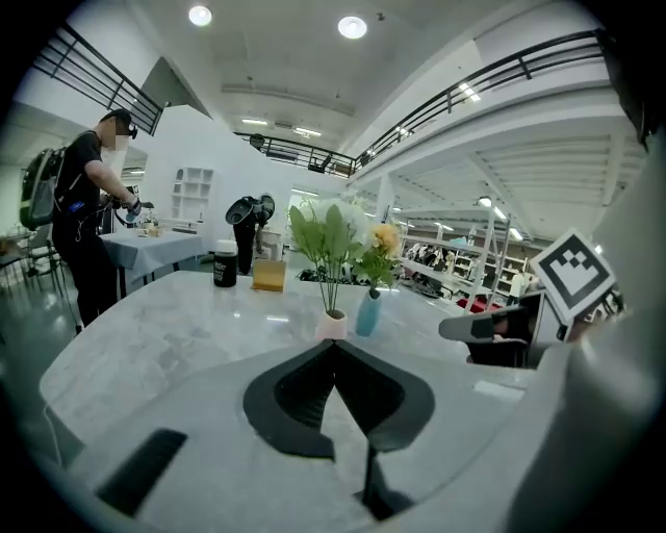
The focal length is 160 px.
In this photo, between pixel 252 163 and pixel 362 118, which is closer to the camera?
pixel 252 163

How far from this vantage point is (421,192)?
368.2 cm

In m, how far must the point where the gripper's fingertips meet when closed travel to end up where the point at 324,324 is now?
0.129

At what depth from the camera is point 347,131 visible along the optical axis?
6045 millimetres

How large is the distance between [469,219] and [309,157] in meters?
4.922

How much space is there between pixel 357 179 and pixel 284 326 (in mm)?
4715

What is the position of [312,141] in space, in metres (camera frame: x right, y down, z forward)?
(-1.045, -6.191, 6.840)

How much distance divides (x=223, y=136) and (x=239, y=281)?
3992 millimetres

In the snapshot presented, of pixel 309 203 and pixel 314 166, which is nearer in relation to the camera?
pixel 309 203

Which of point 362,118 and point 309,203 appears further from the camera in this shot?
point 362,118

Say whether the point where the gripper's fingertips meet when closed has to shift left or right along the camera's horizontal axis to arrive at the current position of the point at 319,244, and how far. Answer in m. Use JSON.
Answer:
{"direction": "left", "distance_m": 0.026}

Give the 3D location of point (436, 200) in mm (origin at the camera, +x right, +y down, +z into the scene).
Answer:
(2993, -1798, 3922)

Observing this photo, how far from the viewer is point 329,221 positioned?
18.7 centimetres

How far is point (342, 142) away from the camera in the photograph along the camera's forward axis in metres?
6.608

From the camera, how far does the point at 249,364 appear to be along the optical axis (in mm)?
234

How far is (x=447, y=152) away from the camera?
1567 mm

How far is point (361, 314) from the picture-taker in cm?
38.8

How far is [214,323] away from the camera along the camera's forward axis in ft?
1.014

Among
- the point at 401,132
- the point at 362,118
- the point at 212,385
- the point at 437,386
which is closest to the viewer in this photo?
the point at 212,385

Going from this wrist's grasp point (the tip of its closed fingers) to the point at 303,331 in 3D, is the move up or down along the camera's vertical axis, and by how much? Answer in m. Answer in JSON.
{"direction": "down", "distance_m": 0.120}

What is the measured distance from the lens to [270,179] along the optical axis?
10.383 ft

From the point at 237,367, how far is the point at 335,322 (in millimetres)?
195

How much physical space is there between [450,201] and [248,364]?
5.518 metres

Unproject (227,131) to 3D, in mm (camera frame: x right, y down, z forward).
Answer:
(-2346, -2903, 2491)

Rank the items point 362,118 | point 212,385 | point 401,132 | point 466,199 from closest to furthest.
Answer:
point 212,385 → point 401,132 → point 466,199 → point 362,118

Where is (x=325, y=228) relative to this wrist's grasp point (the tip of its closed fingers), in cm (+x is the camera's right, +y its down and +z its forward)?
(-1.8, -9.6, 8.5)

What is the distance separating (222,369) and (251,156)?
13.178ft
